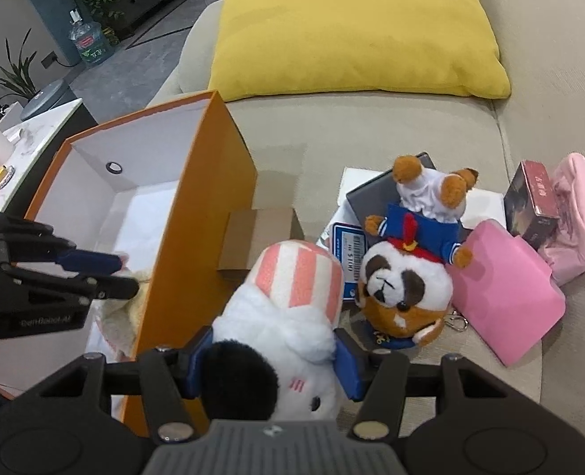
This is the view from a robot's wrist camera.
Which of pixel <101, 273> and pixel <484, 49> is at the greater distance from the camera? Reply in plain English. Comparing pixel <101, 273> with pixel <484, 49>, the object at greater depth is pixel <484, 49>.
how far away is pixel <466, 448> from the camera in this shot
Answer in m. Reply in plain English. In this image, the depth of pixel <466, 448> is roughly 0.048 metres.
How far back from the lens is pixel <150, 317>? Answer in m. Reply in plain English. The depth of pixel <150, 317> is 0.179 metres.
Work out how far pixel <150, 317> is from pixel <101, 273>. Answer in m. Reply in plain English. Measured in 3D, the distance from pixel <150, 317> to pixel <101, 273> is 0.079 metres.
